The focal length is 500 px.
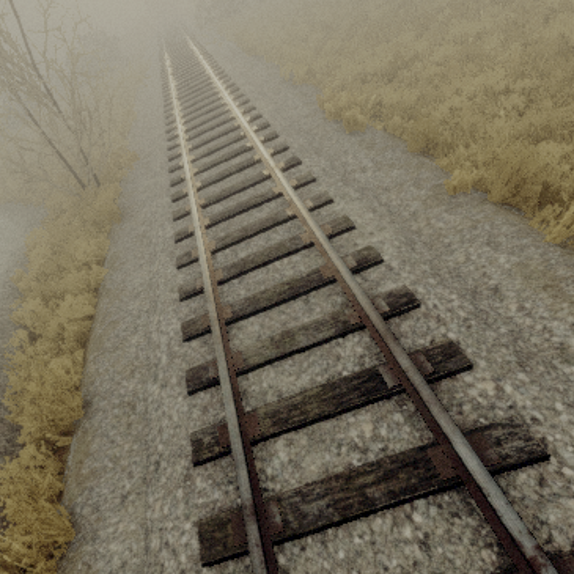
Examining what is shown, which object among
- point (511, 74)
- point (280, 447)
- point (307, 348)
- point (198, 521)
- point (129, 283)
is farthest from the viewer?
point (511, 74)

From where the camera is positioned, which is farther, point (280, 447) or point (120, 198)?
point (120, 198)

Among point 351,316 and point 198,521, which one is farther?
point 351,316

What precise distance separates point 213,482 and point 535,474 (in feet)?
7.75

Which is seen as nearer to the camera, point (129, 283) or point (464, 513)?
point (464, 513)

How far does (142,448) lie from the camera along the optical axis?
4900 millimetres

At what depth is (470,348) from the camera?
4584 mm

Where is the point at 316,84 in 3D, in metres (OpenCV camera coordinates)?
(0.65, -5.39, 15.02)

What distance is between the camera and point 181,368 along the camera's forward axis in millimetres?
5582

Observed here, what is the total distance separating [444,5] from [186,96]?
27.2ft

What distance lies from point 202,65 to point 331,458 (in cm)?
2222

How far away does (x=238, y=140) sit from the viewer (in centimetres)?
1197

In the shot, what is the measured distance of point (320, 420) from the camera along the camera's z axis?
14.2 ft

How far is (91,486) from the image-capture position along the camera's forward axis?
4.67 metres

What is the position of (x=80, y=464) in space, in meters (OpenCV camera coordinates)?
(-2.26, 1.95, 5.04)

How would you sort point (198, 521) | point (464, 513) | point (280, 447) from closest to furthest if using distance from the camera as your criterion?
point (464, 513) → point (198, 521) → point (280, 447)

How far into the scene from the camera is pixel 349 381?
458 cm

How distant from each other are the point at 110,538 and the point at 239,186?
22.3 feet

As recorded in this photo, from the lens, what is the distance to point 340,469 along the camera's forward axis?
3.88m

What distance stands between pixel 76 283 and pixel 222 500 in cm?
683

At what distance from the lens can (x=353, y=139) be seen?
10.0 meters

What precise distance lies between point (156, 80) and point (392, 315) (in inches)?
926

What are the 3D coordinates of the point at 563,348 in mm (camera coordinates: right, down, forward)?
(2199, 542, 4504)
